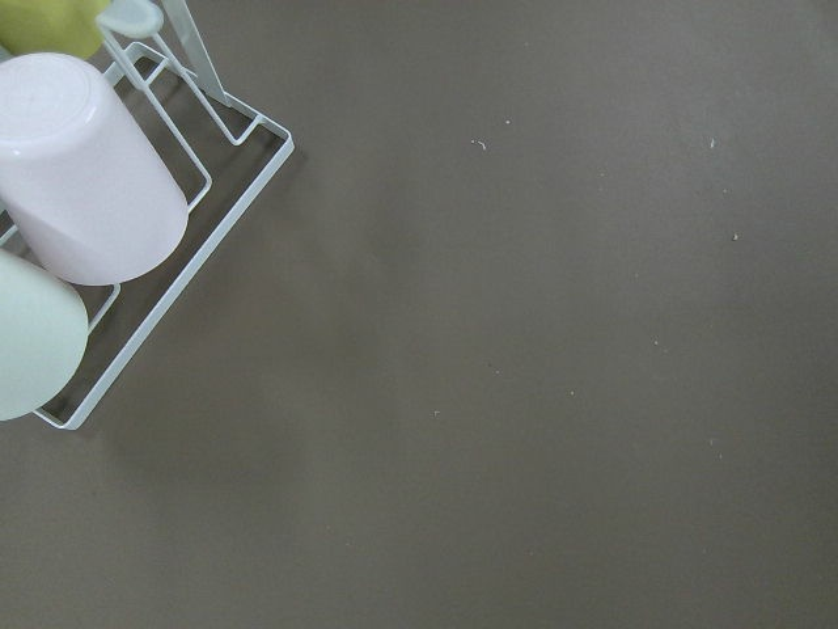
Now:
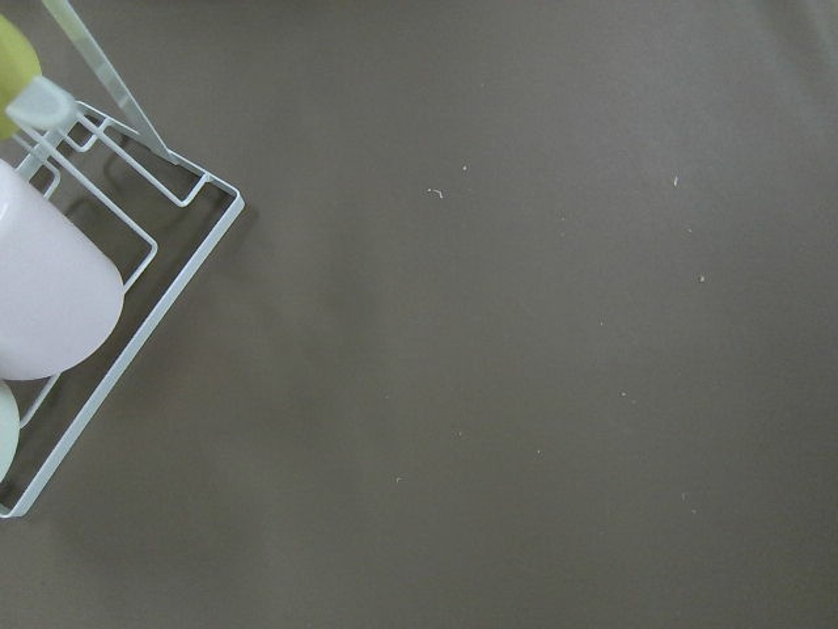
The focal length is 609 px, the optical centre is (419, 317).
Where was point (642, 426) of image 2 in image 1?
[672, 374]
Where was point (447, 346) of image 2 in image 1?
[485, 289]
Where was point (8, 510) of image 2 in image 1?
[62, 423]
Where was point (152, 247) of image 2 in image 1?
[207, 181]
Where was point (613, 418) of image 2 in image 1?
[644, 365]
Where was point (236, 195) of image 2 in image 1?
[287, 137]
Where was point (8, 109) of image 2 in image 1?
[99, 17]
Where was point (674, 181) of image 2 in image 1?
[711, 143]
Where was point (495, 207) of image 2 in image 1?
[536, 160]
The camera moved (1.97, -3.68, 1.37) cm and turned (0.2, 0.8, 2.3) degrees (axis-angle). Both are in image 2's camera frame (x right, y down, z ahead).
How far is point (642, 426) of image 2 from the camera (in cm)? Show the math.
Match in image 1: (672, 374)
Lens distortion: small
Corrected for the turn = (672, 374) rotated by (-0.2, -0.8, -2.3) degrees = (664, 366)
Parallax in y = 366 − 426 = -60 px
Pixels from centre = 366 − 317 = 49 px
Depth = (focal length × move down − pixels from centre × move ahead) / parallax = (609 × (-3.68) − 49 × 1.37) / (-60) = (-2241.12 − 67.13) / (-60) = -2308.25 / (-60) = 38.5 cm
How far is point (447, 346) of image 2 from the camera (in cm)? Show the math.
Match in image 1: (485, 289)
Lens distortion: small
Corrected for the turn = (485, 289) rotated by (-0.2, -0.8, -2.3) degrees = (475, 289)
Parallax in y = 289 − 346 = -57 px
Pixels from centre = 289 − 317 = -28 px
Depth = (focal length × move down − pixels from centre × move ahead) / parallax = (609 × (-3.68) − (-28) × 1.37) / (-57) = (-2241.12 − (-38.36)) / (-57) = -2202.76 / (-57) = 38.6 cm
